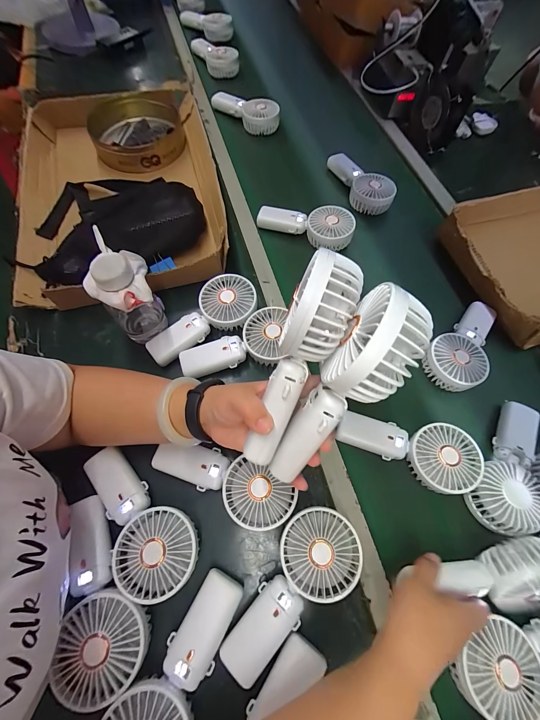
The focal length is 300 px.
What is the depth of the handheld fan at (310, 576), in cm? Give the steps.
Opposite edges: (340, 513), (245, 689)
Actual span ≈ 22.2 cm
Span in the image = √((340 - 245)² + (689 - 513)²) = 200 px
Depth = focal length × actual span / span in the image = 300 × 22.2 / 200 = 33.3 cm
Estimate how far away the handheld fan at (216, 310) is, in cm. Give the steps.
Opposite edges: (247, 279), (161, 366)
Actual span ≈ 19.2 cm
Span in the image = √((247 - 161)² + (366 - 279)²) = 122 px
Depth = focal length × actual span / span in the image = 300 × 19.2 / 122 = 47.2 cm
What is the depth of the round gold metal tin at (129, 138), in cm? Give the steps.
Opposite edges: (88, 133), (184, 133)
Actual span ≈ 20.8 cm
Span in the image = 184 - 88 = 96 px
Depth = focal length × actual span / span in the image = 300 × 20.8 / 96 = 65.0 cm
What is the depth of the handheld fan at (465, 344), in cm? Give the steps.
Opposite edges: (471, 303), (471, 388)
Actual span ≈ 13.9 cm
Span in the image = 388 - 303 = 85 px
Depth = focal length × actual span / span in the image = 300 × 13.9 / 85 = 49.1 cm
